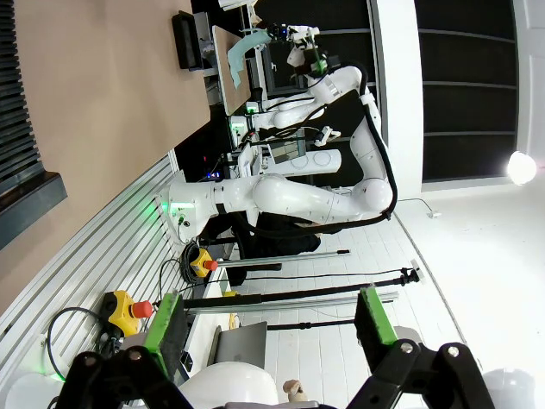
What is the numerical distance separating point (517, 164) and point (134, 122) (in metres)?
3.335

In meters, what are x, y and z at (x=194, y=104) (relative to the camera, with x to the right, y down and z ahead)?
(-0.238, -0.304, 0.901)

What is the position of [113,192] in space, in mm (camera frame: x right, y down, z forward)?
(-258, -20, 462)

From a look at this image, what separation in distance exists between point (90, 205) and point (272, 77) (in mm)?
4607

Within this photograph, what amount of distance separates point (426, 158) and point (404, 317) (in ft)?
10.778

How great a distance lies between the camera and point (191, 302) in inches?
28.65

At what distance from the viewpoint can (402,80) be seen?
4.286m

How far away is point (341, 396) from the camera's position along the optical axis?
219.2 cm

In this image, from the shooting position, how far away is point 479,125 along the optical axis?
4.729 metres

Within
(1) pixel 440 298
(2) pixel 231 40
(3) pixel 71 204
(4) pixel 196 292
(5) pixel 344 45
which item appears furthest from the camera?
(5) pixel 344 45

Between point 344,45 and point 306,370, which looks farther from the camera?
point 344,45

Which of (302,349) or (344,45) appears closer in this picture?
(302,349)

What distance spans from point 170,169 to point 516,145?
651.5 centimetres

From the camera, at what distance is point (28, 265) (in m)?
0.266

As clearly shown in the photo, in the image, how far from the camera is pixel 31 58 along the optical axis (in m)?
0.270

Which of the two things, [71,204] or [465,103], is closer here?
[71,204]

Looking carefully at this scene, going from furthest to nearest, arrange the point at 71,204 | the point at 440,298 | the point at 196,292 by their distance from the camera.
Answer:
the point at 440,298 > the point at 196,292 > the point at 71,204

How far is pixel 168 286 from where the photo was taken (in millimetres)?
917

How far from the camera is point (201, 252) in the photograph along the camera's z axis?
111.8 centimetres

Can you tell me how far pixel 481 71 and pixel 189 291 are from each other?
5797 mm

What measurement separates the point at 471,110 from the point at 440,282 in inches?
132.23

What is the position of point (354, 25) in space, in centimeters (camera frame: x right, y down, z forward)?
(126.7, -276.6, 416.6)

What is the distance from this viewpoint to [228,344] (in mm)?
1083
